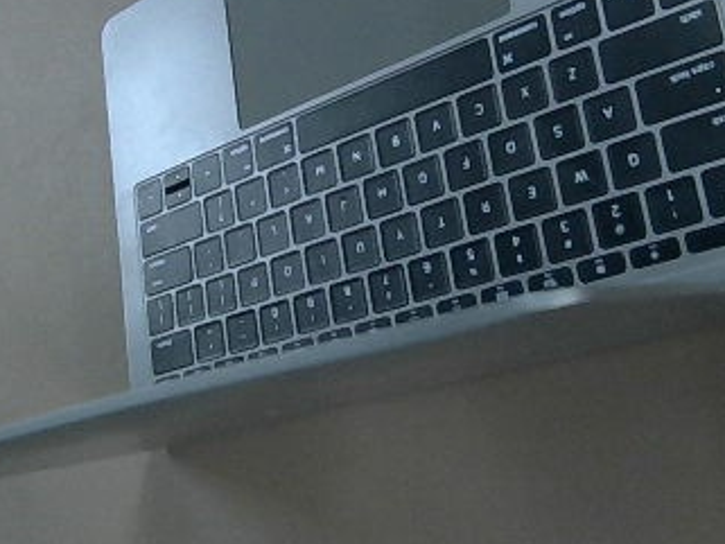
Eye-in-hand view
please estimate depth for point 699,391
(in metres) 0.341 m
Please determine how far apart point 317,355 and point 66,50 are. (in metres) 0.357 m
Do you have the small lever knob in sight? Nope
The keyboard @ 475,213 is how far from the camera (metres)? 0.384 m
